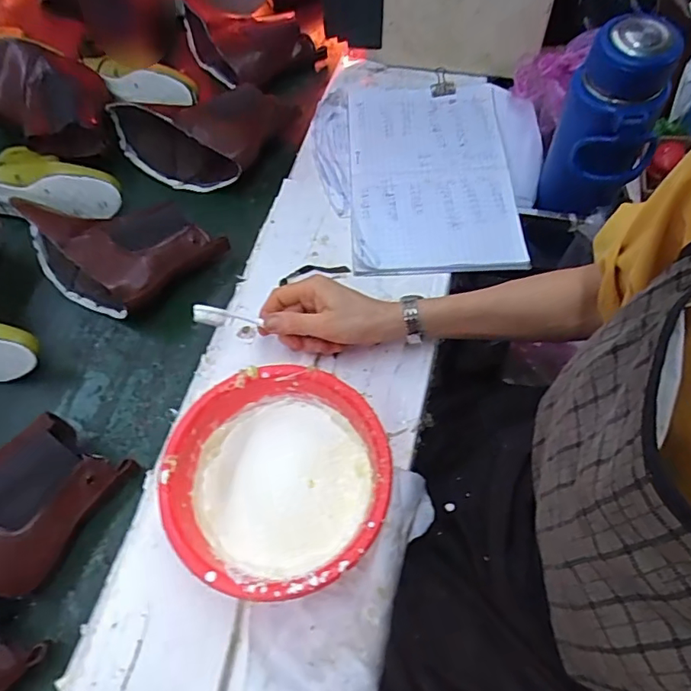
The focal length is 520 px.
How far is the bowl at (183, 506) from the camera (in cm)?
46.5
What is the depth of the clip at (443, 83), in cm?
74.5
